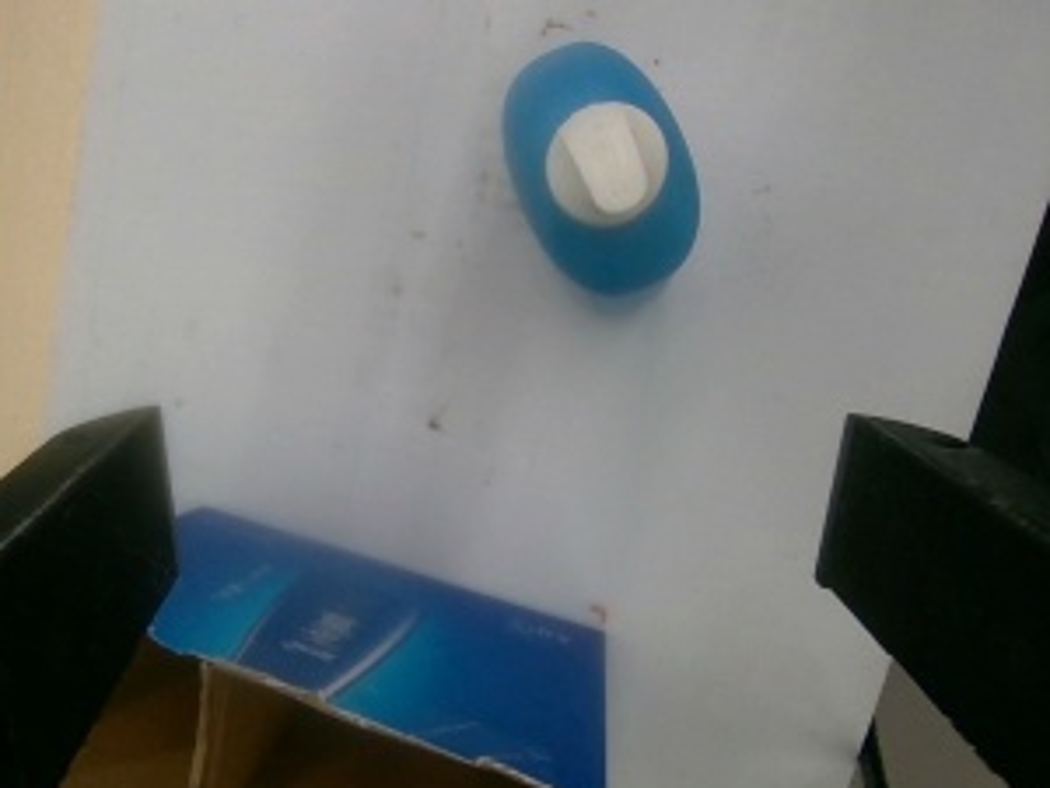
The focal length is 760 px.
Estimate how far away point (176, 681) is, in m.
0.438
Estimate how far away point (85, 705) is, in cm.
8.0
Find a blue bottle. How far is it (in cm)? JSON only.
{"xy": [603, 173], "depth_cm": 20.0}
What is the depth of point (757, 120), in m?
0.369
